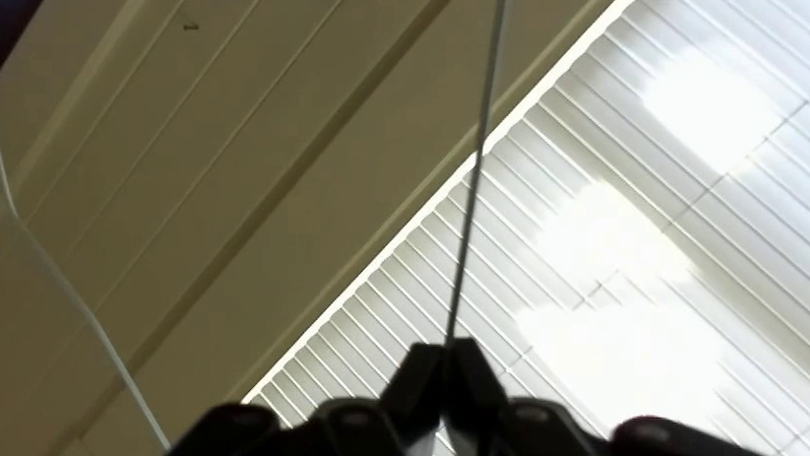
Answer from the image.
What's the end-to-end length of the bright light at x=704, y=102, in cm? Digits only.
10.9
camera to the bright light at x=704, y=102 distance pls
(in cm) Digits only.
67.6
